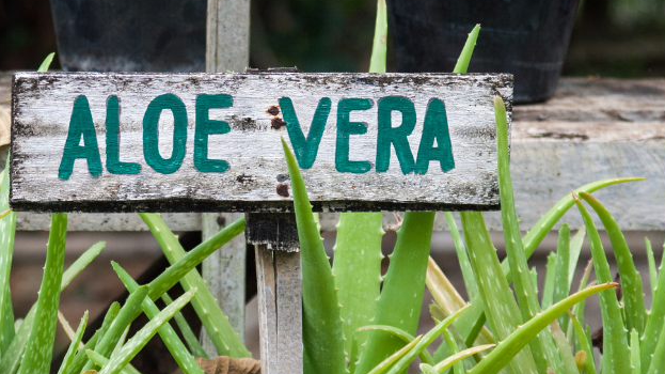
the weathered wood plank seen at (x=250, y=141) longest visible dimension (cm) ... 27.9
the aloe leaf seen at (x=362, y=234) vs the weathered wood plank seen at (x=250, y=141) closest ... weathered wood plank
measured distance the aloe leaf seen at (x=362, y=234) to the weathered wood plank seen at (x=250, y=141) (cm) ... 18.3
